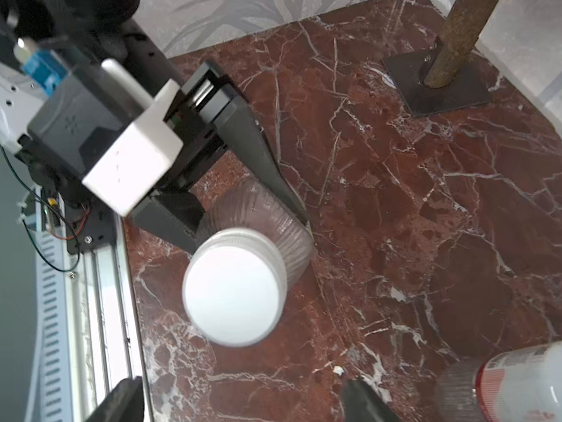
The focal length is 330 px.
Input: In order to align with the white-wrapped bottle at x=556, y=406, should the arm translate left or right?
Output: right
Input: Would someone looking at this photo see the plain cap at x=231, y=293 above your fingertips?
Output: yes
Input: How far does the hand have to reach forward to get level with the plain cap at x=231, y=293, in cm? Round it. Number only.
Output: 3
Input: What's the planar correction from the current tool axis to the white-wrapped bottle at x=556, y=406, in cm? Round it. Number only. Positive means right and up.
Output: 21, -13
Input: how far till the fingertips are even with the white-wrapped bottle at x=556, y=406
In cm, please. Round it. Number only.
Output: 8
